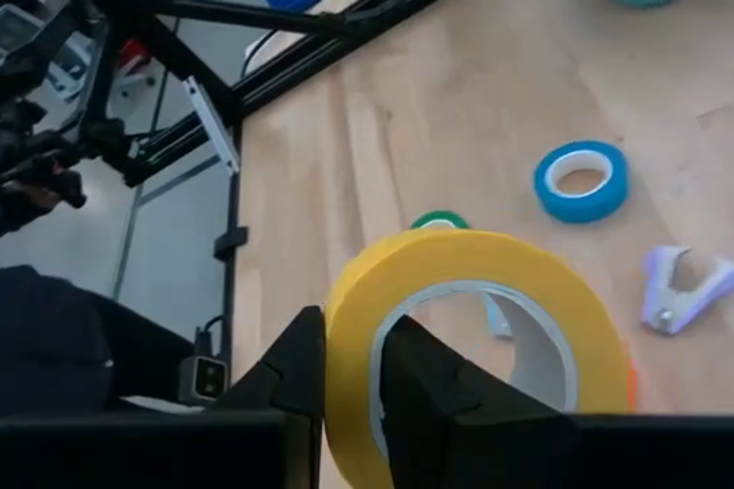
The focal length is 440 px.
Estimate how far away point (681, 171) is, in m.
0.32
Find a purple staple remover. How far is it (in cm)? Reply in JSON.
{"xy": [673, 306], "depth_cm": 27.8}
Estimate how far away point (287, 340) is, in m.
0.08
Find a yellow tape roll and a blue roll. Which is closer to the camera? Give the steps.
Yellow tape roll: at (428, 257), depth ≈ 9.2 cm
Blue roll: at (582, 155), depth ≈ 34.6 cm
Depths: 9.2 < 34.6
Closer to the camera: yellow tape roll
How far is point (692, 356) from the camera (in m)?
0.28
